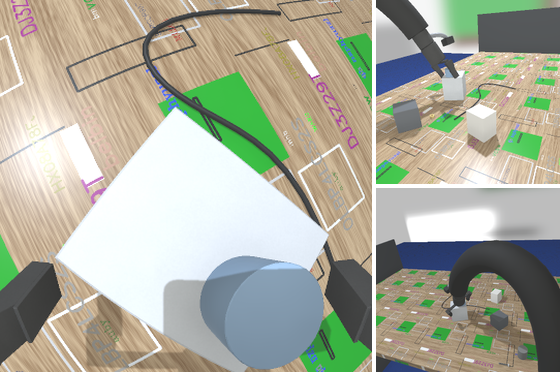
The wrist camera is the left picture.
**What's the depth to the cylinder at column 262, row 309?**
7.0 centimeters, roughly.

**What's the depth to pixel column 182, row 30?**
20.3 centimeters, roughly.

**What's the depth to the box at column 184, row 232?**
9.6 centimeters, roughly.

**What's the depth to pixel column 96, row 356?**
15.5 centimeters, roughly.

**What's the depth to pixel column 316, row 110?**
21.8 centimeters, roughly.

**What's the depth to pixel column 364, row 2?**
27.3 centimeters, roughly.

